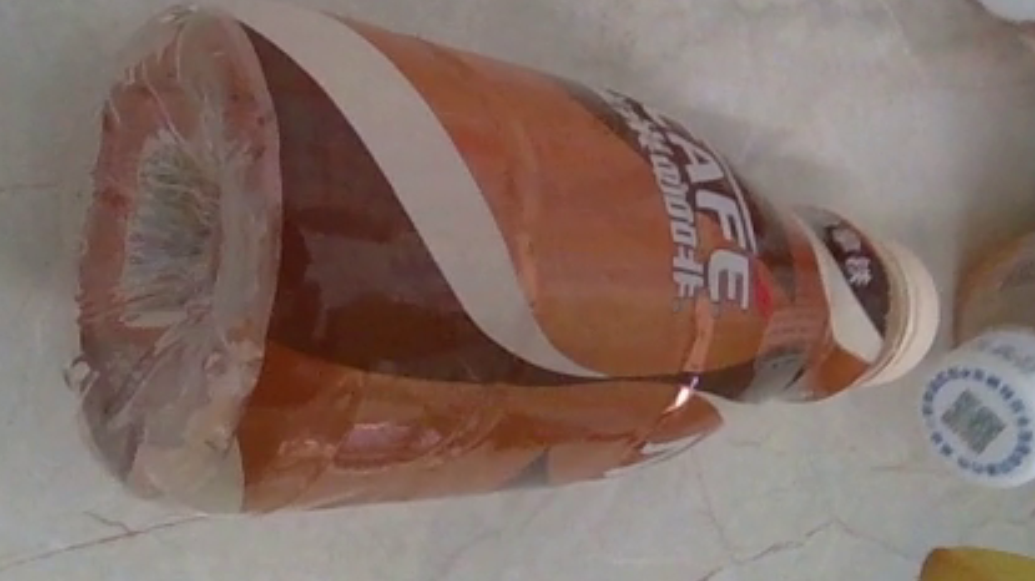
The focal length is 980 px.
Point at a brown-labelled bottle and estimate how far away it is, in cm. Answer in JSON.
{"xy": [480, 283], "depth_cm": 9.8}
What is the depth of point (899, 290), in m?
0.185
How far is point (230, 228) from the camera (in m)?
0.092
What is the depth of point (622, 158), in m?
0.119
